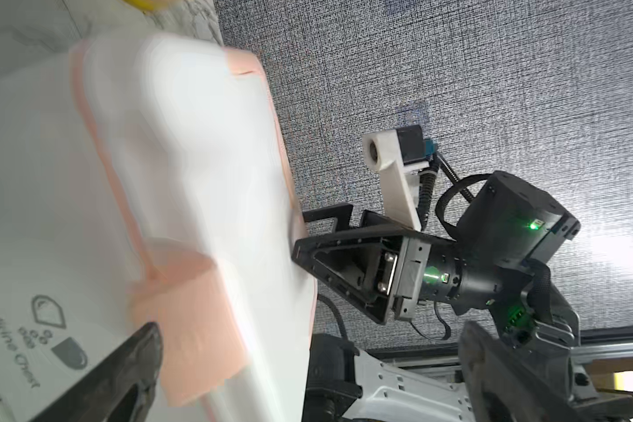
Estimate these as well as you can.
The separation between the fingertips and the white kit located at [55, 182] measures 11 cm.
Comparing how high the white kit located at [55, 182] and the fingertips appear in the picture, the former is higher.
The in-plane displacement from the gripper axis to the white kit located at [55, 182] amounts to 10 cm to the left and 3 cm up.
